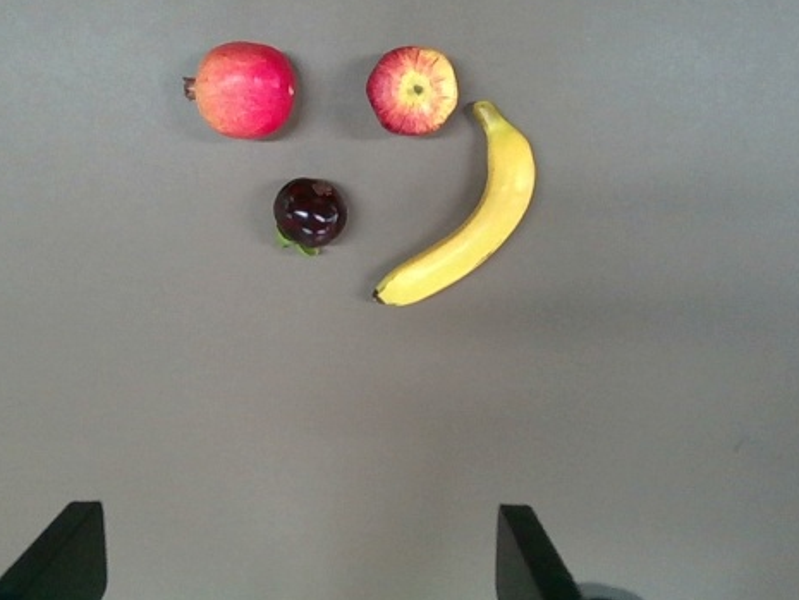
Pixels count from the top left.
1. With 0.2 m more along my pointing direction, would I still be short of the uniformly red round fruit at (243, 83)?
Yes
2. Relative to my gripper, is the banana at (468, 246) on the left or the right?
Right
3. To center the uniformly red round fruit at (243, 83) on the gripper's axis, what sideways and vertical motion is required, in m?
0.065 m left; 0.186 m up
